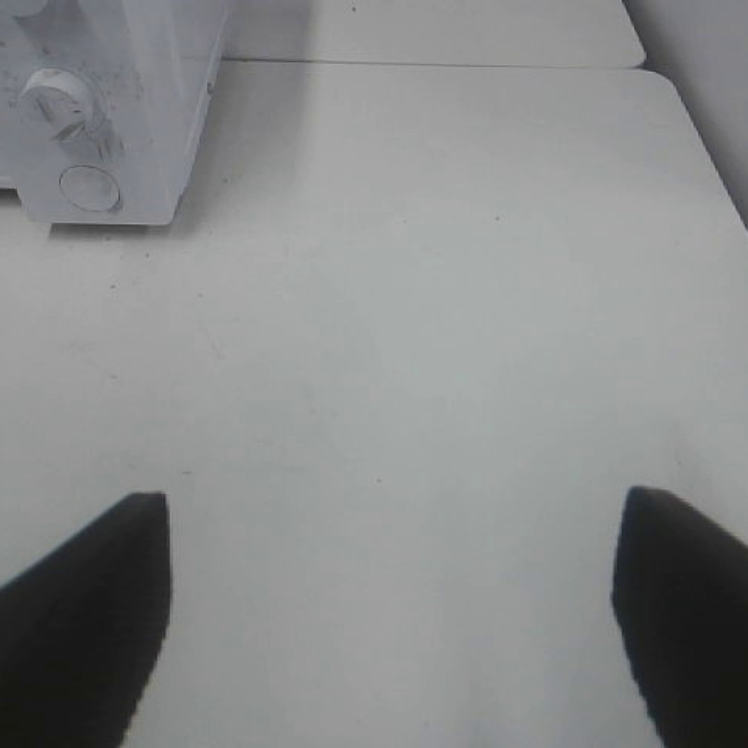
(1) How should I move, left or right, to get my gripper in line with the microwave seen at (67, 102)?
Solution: Left.
